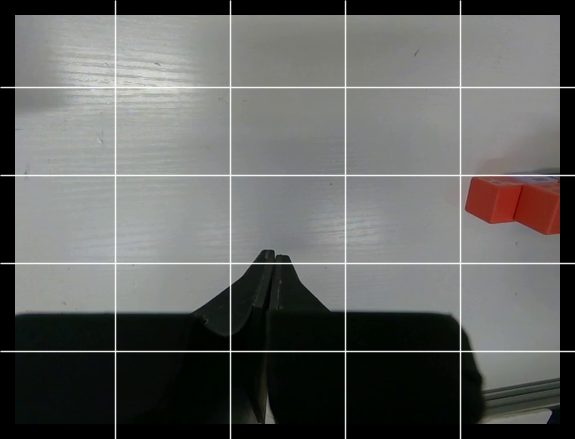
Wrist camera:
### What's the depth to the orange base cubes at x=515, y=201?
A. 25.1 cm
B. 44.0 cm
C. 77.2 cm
A

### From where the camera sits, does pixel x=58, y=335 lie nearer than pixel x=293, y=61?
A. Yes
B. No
A

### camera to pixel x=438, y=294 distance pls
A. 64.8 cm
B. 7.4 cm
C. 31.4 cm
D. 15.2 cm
C

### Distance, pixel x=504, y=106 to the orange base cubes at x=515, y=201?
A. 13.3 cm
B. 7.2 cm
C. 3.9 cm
B

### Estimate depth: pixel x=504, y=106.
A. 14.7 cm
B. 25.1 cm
B

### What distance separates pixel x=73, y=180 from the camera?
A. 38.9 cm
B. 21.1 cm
B

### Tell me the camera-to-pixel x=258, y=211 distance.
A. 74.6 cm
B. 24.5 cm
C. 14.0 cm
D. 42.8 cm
B

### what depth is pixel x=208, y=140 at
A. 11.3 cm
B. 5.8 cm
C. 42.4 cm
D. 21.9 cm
D

